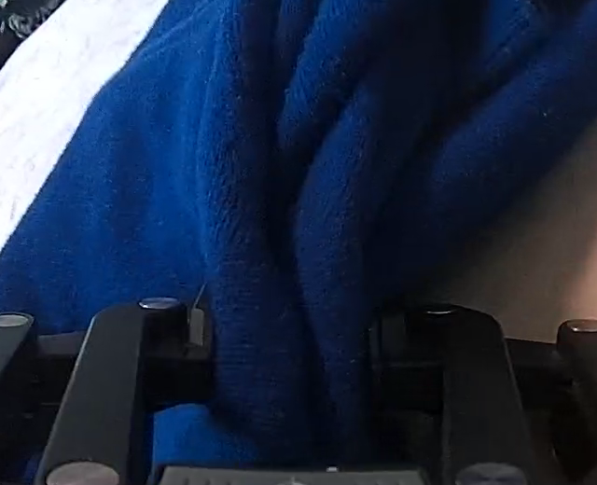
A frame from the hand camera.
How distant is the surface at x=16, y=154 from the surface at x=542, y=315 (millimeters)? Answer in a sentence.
A straight line from the surface at x=542, y=315 to the surface at x=16, y=154 would be 567 mm long.
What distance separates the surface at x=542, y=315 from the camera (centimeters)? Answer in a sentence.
Along the camera's viewing axis, the surface at x=542, y=315 is 12.6 cm out.
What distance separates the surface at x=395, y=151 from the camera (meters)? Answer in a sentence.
In camera coordinates, the surface at x=395, y=151 has a depth of 0.109 m.
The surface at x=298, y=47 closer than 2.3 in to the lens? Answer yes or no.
no
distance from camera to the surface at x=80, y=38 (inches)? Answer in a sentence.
In camera coordinates, the surface at x=80, y=38 has a depth of 25.2 in.
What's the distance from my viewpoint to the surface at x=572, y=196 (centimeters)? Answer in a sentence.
The surface at x=572, y=196 appears at a camera distance of 13.3 cm.
